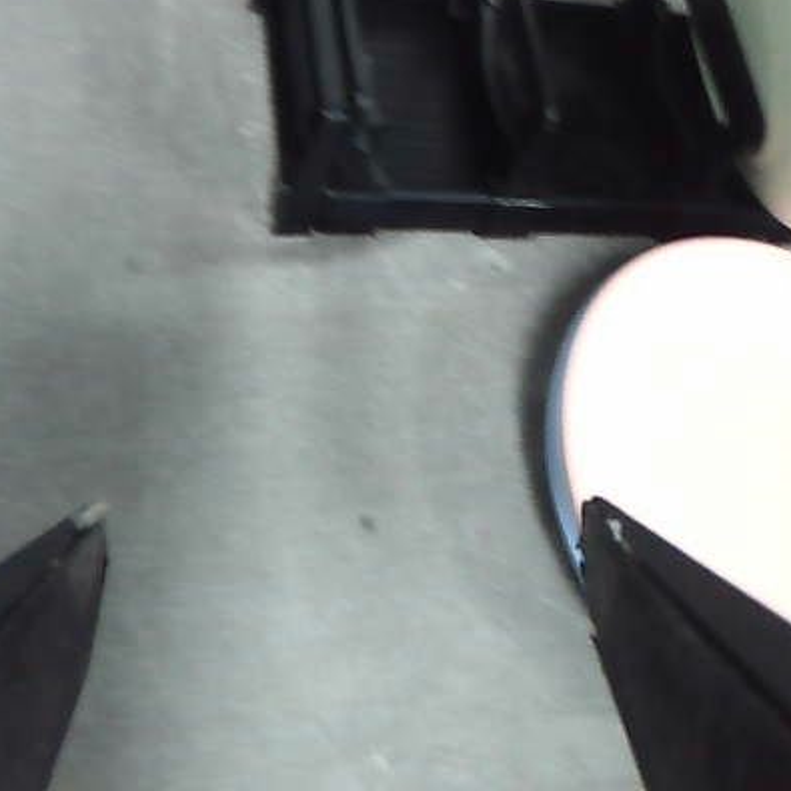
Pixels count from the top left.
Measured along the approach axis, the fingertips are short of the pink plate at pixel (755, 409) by 23.8 centimeters.
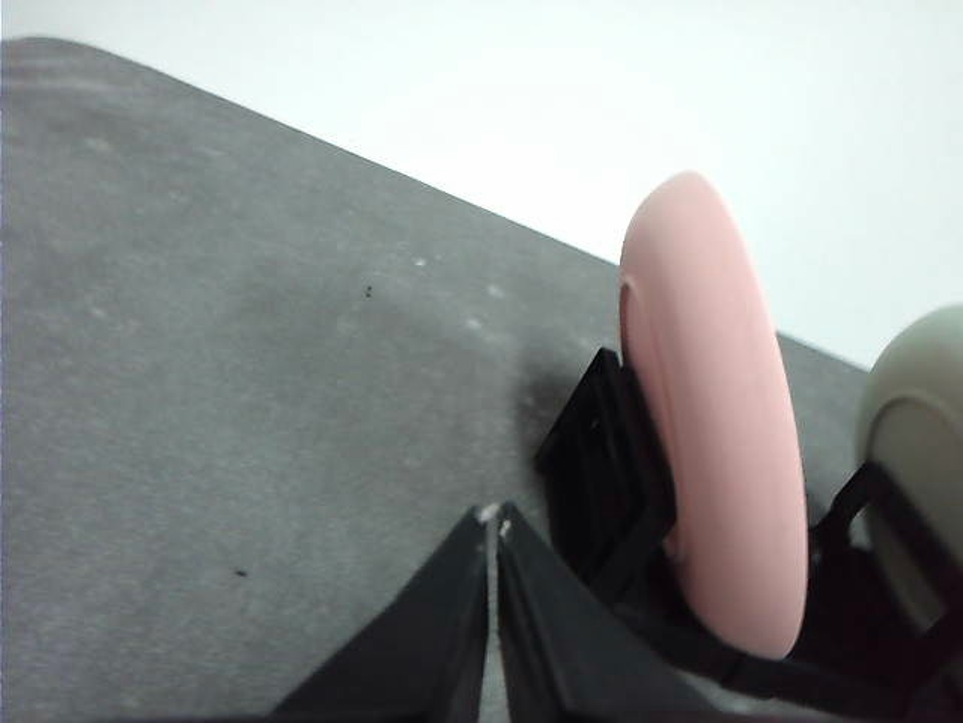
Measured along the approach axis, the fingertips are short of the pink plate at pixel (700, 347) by 9.9 centimeters.
